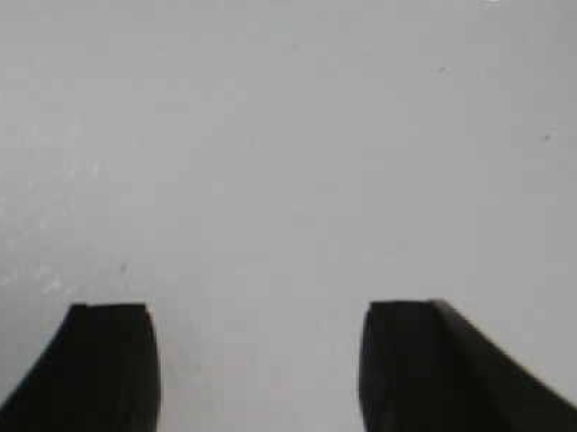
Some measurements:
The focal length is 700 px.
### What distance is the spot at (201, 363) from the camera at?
approx. 347 mm

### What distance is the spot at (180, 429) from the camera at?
approx. 332 mm

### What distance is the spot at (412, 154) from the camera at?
approx. 430 mm

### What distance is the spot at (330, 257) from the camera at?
approx. 388 mm

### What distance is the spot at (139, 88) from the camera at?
approx. 401 mm

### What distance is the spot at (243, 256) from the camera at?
approx. 375 mm

